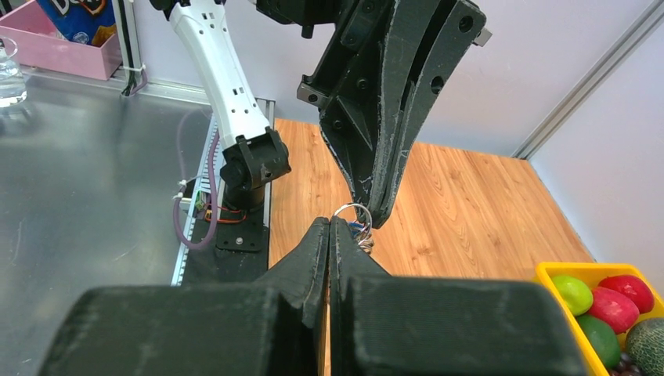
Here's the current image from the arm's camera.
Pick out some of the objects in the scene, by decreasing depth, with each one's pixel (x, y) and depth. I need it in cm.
blue chip bag: [89, 22], 62.9 cm
yellow plastic basket: [591, 274], 62.9 cm
pink plastic box: [34, 34], 60.8 cm
red apple: [632, 287], 60.5 cm
green apple: [575, 293], 55.8 cm
red apple: [612, 307], 55.7 cm
green avocado: [602, 338], 52.0 cm

